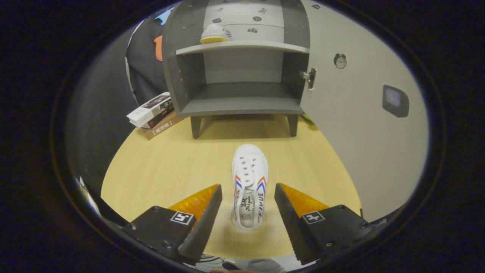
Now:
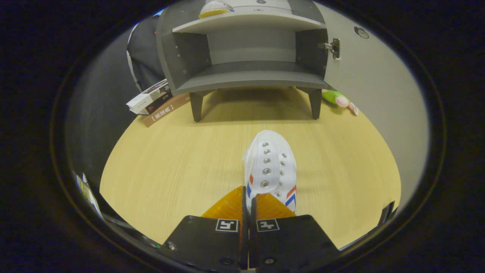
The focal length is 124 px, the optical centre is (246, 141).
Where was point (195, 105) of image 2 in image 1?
[195, 125]
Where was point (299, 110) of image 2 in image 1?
[281, 128]
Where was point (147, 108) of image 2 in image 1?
[148, 123]
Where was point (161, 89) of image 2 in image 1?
[161, 106]
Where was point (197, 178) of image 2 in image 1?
[201, 184]
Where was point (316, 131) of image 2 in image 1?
[293, 147]
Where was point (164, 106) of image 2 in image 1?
[163, 122]
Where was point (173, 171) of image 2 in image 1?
[180, 179]
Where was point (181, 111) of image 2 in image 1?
[179, 126]
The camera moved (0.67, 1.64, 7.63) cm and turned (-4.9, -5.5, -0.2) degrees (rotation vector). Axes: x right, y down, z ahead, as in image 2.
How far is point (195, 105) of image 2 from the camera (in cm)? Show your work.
Same point in image 1: (195, 125)
Lens distortion: too large to triangulate
Estimated depth ≈ 27.7 cm
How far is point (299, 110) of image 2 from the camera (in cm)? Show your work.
Same point in image 1: (281, 128)
Lens distortion: too large to triangulate
Estimated depth ≈ 30.5 cm
